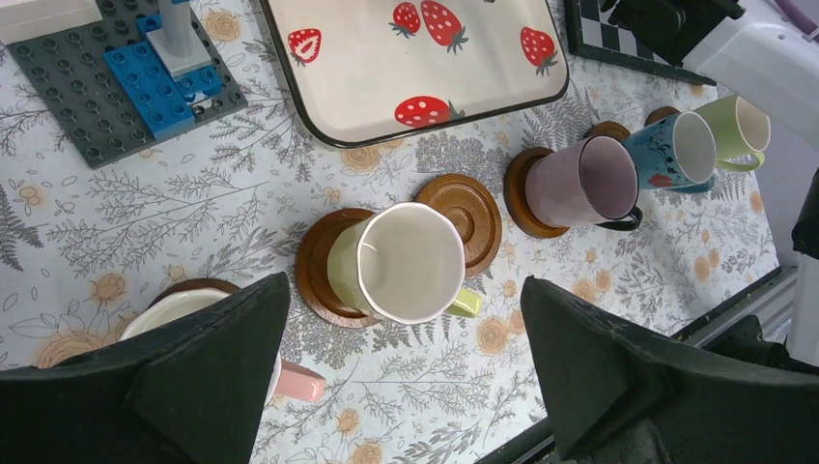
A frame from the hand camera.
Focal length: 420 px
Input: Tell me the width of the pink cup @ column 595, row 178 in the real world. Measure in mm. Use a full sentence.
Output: A grasp on the pink cup @ column 595, row 178 requires a jaw opening of about 116 mm.
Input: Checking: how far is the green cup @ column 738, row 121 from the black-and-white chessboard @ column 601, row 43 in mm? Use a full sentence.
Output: The distance separating the green cup @ column 738, row 121 and the black-and-white chessboard @ column 601, row 43 is roughly 196 mm.
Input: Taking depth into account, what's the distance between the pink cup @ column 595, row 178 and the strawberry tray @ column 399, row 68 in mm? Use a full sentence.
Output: The segment joining the pink cup @ column 595, row 178 and the strawberry tray @ column 399, row 68 has a length of 248 mm.
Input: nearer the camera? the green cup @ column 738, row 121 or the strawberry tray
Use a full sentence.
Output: Of the two, the green cup @ column 738, row 121 and the strawberry tray, the one nearest the camera is the strawberry tray.
